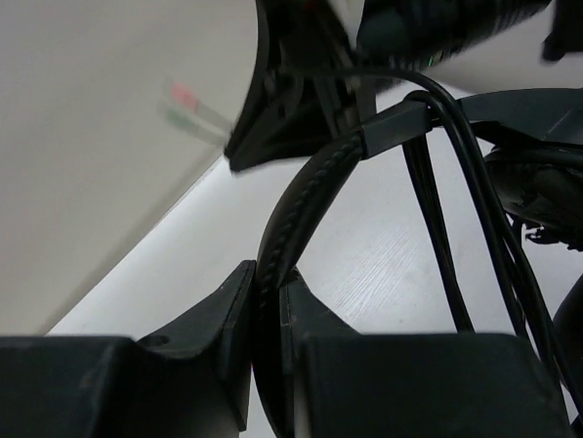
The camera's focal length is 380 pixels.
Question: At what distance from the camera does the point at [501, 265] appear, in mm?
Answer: About 114 mm.

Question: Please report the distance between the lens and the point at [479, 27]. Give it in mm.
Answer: Maybe 204 mm.

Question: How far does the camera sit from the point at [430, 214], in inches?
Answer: I'd estimate 5 in.

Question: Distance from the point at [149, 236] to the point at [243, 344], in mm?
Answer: ~685 mm

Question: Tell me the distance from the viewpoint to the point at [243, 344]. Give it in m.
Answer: The point at [243, 344] sits about 0.10 m away.

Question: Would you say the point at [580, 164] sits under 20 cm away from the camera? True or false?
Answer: true

